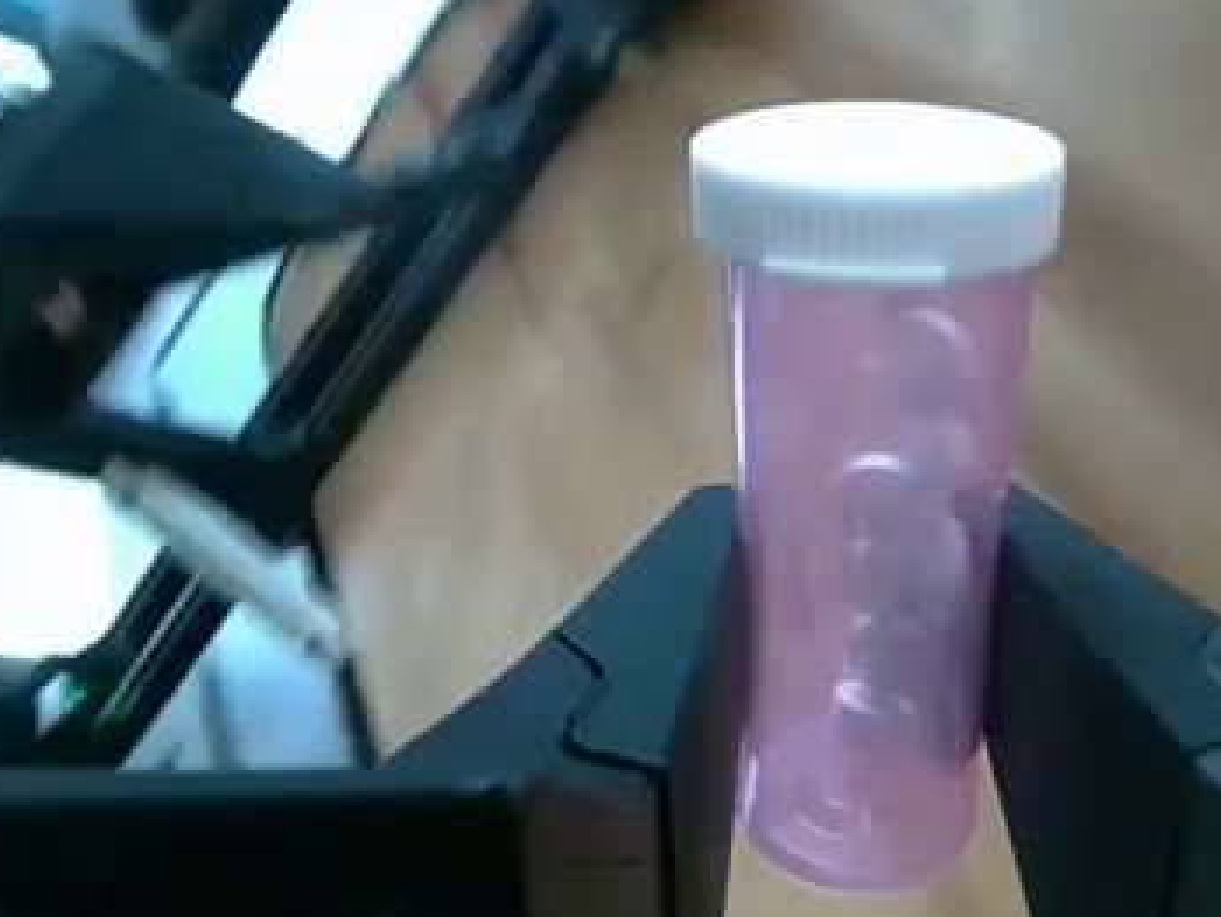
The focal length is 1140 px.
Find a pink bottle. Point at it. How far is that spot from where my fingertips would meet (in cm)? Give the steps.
Where the fingertips would meet: at (863, 533), depth ≈ 10.9 cm
Pink bottle: at (876, 495), depth ≈ 8.5 cm
Ahead = object depth − fingertip depth = 8.5 − 10.9 = -2.4 cm
Right of the fingertips ≈ -0.1 cm
Down from the fingertips ≈ -0.7 cm
Distance = √(ahead² + right² + down²) = √((-2.4)² + (-0.1)² + (-0.7)²) = 2.5 cm
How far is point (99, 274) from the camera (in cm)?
18.7
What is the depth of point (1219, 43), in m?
0.343
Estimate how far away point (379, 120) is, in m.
0.711
